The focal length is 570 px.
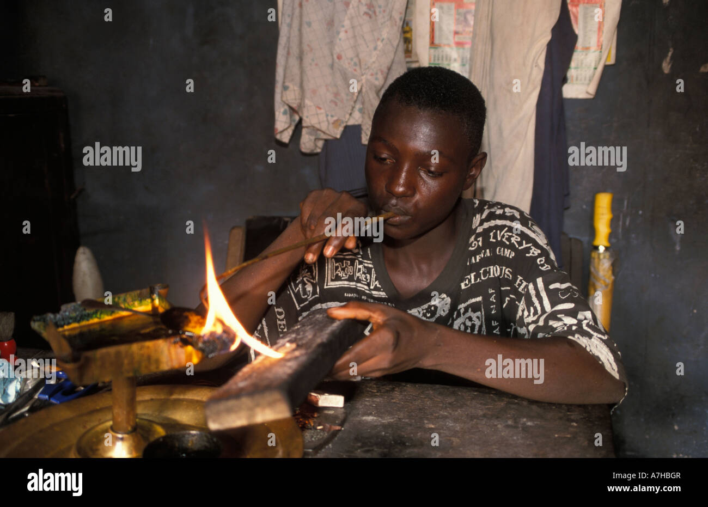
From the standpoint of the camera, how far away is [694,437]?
3500mm

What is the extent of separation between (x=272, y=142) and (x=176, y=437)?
2.78 m

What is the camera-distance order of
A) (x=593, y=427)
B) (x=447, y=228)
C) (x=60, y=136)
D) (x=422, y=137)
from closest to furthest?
(x=593, y=427), (x=422, y=137), (x=447, y=228), (x=60, y=136)

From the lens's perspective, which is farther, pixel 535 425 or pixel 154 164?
pixel 154 164

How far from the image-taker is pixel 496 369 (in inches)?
61.7

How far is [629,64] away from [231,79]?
2397 mm

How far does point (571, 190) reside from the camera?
11.3 ft

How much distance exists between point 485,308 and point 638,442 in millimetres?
2183

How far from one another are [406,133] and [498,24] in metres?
1.45

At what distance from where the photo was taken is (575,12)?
3191 mm

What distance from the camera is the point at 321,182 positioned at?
3.52m

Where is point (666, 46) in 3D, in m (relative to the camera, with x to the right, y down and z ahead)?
(1.74, -1.16, 3.19)

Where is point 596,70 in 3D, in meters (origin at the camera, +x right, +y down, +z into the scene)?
(1.36, -1.03, 3.21)

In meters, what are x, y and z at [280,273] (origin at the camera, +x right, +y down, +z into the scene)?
(-0.26, 0.07, 2.04)

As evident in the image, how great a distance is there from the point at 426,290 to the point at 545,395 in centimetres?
64

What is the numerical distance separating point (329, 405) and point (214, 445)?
374 mm

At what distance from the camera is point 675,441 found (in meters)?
3.53

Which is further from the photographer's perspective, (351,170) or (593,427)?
(351,170)

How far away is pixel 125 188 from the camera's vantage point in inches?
155

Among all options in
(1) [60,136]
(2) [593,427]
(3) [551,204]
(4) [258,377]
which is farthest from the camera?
(1) [60,136]

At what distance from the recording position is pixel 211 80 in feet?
12.2

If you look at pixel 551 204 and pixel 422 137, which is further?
pixel 551 204

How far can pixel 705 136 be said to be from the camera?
3.23 metres
